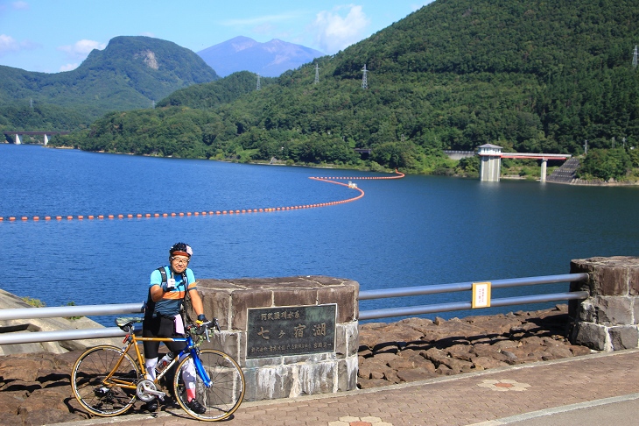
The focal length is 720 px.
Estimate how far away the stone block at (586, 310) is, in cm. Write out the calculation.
Edges: (590, 296), (590, 322)
Real size ≈ 39.1 cm
Size in pixels = 322 − 296 = 26 px
Distance = focal length × real size / size in pixels = 720 × 39.1 / 26 = 1082.8 cm
